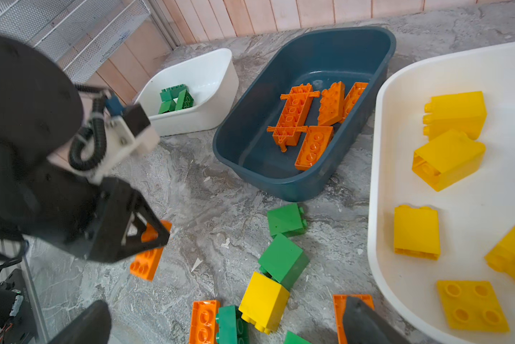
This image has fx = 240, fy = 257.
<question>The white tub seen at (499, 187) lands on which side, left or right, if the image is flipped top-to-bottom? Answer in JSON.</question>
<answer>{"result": "right"}</answer>
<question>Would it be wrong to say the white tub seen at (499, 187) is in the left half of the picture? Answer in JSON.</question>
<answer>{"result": "yes"}</answer>
